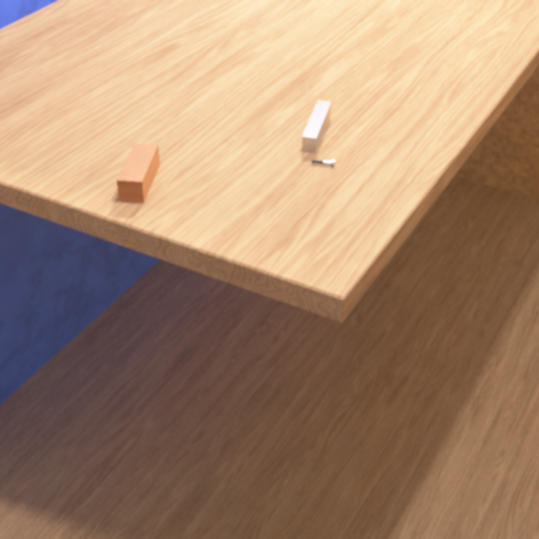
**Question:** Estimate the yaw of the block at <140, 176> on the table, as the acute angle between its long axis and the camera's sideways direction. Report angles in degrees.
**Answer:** 83 deg.

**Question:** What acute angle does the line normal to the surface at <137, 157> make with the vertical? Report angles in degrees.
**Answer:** 0 deg.

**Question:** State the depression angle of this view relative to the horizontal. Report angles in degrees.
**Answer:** 37 deg.

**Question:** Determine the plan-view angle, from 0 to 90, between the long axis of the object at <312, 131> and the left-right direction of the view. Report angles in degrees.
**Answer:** 76 deg.

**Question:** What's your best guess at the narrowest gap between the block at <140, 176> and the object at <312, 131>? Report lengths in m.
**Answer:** 0.16 metres.

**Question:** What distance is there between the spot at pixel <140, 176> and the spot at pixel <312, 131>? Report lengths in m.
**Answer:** 0.21 metres.

